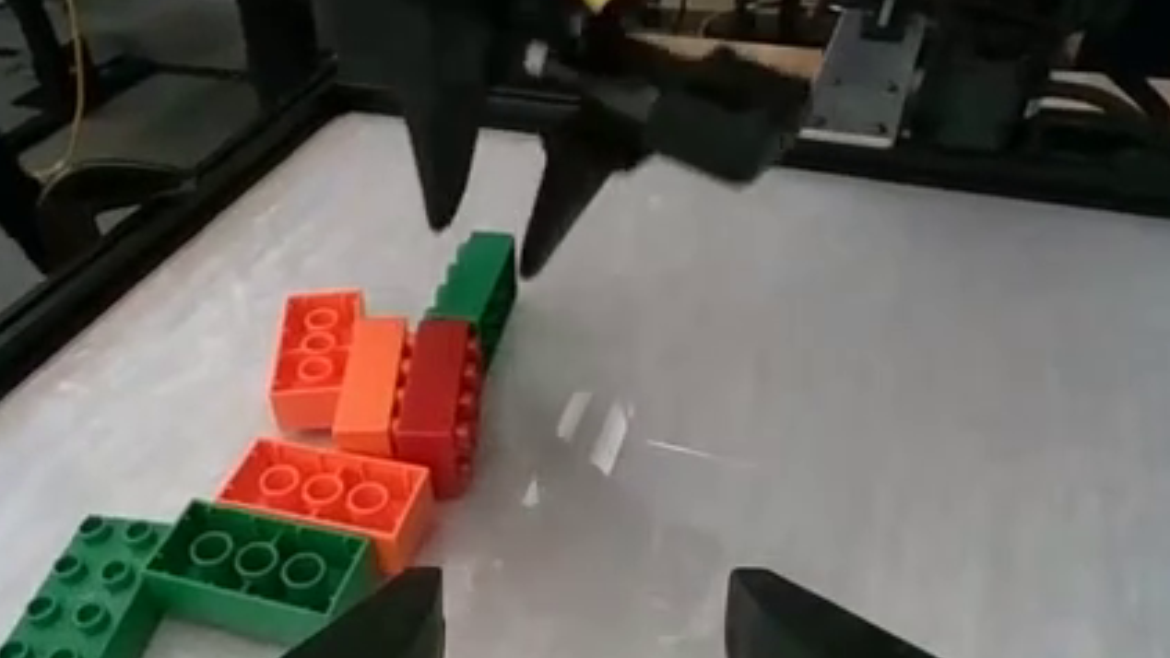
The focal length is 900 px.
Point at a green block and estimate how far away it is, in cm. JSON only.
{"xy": [67, 656], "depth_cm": 25.4}
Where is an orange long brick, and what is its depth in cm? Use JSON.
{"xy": [380, 333], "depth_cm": 33.4}
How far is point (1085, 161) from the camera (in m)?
0.441
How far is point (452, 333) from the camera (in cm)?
33.2
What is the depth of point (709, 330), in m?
0.379
